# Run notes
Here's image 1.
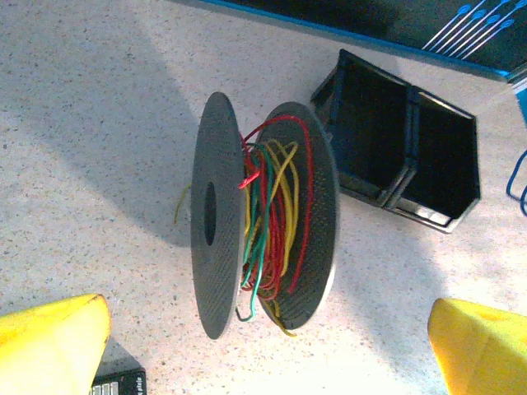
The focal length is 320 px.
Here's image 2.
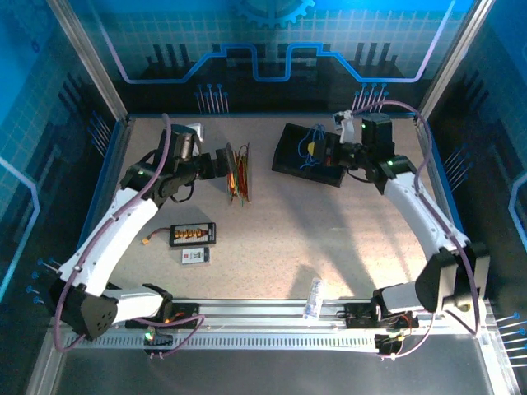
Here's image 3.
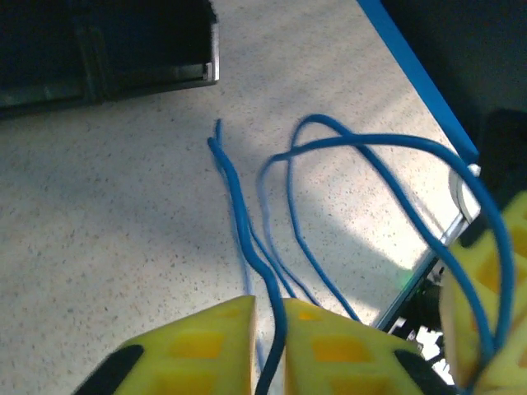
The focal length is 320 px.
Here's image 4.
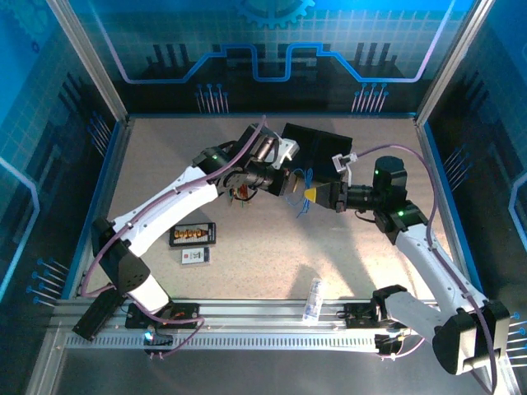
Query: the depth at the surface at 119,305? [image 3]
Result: 30.4 cm
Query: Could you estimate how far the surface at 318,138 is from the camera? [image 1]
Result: 22.4 cm
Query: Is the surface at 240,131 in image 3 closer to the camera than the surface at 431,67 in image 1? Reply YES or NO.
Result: YES
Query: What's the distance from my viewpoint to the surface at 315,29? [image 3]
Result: 47.7 cm
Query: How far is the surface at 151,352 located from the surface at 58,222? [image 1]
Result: 16.0 cm
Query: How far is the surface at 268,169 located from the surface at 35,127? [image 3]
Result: 24.6 cm
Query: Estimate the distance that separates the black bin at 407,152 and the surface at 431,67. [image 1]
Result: 32.1 cm
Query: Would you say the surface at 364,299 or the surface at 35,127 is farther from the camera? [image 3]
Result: the surface at 364,299
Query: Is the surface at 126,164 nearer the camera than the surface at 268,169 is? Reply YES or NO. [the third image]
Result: YES
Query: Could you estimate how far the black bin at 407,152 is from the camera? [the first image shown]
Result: 40.7 cm
